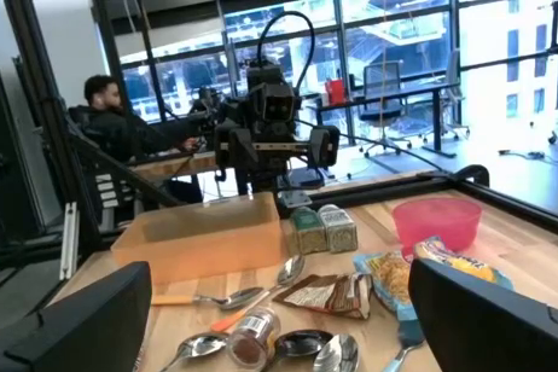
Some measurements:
Q: What's the distance from my viewpoint to the brown packet in meters?
A: Depth: 0.432 metres.
Q: how far left right up down to get on the brown packet
[meters]
A: Needs 0.078 metres right and 0.178 metres down to point at the brown packet.
